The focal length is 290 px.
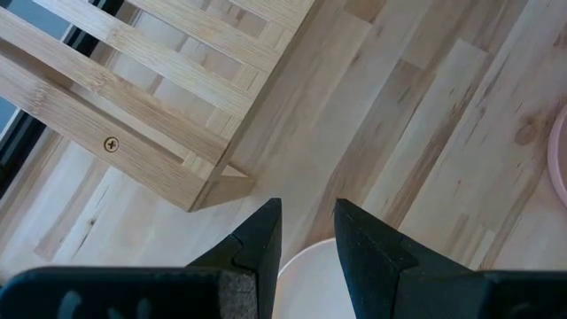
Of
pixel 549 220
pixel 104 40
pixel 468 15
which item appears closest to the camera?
pixel 104 40

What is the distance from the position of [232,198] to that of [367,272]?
17.6cm

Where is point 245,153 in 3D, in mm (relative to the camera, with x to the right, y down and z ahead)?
(-44, -9, 319)

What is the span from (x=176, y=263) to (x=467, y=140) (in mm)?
342

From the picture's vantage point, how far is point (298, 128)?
318mm

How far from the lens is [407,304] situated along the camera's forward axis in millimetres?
57

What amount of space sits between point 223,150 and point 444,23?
304 mm

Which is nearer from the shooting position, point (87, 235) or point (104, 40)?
point (104, 40)

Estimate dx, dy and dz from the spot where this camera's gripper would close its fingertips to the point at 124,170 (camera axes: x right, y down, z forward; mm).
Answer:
(-96, -15, 42)

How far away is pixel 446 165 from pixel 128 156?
0.971 feet

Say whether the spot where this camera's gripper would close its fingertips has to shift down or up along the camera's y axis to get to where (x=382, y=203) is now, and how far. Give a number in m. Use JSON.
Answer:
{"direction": "down", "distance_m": 0.025}

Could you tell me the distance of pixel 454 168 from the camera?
11.88 inches

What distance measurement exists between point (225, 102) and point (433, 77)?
0.847ft

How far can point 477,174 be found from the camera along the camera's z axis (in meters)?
0.299

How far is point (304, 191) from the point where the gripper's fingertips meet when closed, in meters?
0.203

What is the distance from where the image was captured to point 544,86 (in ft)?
0.989

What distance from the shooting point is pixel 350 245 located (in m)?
0.087

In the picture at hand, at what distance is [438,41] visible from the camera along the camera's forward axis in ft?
1.030

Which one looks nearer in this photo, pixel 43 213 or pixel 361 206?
pixel 361 206

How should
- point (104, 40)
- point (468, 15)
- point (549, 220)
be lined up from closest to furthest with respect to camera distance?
point (104, 40) < point (549, 220) < point (468, 15)

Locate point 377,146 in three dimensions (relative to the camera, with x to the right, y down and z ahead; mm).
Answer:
(100, -17, 310)

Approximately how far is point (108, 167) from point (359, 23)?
13.02 inches

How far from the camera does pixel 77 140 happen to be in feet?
0.510

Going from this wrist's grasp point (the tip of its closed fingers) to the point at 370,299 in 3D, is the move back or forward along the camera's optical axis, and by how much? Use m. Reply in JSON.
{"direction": "back", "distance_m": 0.036}

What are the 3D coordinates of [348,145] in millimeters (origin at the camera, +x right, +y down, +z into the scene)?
(69, -18, 312)

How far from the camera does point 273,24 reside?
0.500 feet

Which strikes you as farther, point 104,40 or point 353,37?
point 353,37
